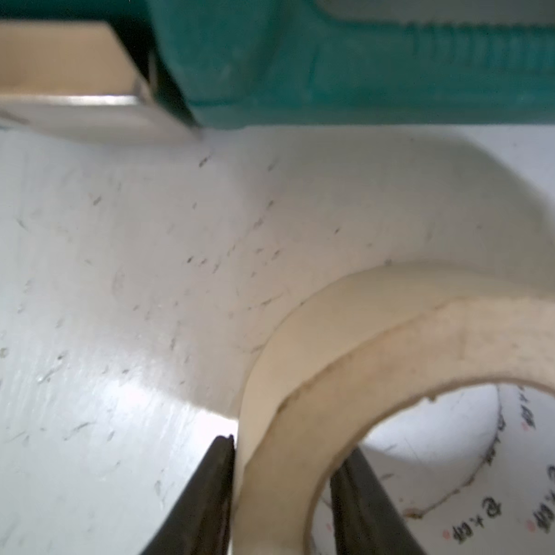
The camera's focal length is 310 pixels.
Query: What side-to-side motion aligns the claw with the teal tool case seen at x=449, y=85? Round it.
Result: The left/right displacement of the teal tool case seen at x=449, y=85 relative to the tool tip is 3 cm right.
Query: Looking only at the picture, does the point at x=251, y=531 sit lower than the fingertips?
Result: Yes.
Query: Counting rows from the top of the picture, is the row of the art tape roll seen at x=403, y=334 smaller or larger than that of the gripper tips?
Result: The row number is smaller for the art tape roll seen at x=403, y=334.
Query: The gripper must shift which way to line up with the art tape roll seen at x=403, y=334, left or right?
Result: In this image, the art tape roll seen at x=403, y=334 sits on the gripper's right.
